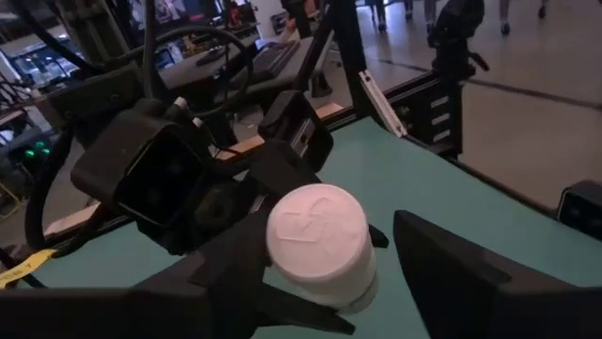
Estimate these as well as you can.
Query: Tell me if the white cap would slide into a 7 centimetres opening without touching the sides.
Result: Yes
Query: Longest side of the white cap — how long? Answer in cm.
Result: In the real world, the longest dimension of the white cap is about 4.5 centimetres.
